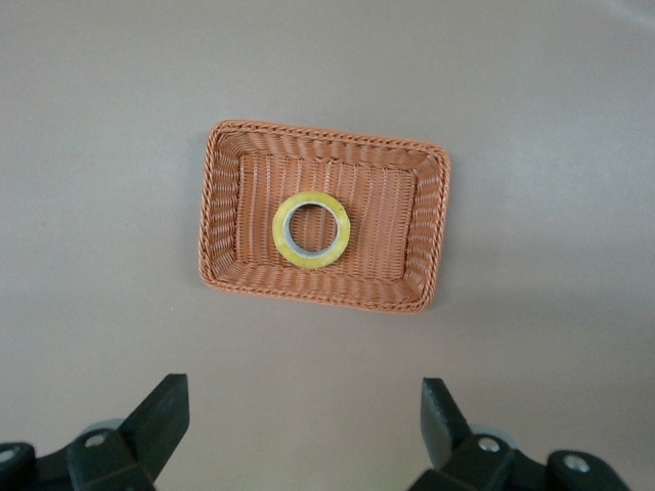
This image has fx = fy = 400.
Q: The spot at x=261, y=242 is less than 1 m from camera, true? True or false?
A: True
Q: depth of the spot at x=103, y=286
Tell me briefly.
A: Roughly 0.651 m from the viewpoint.
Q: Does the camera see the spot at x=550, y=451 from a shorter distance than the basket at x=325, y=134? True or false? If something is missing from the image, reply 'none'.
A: False
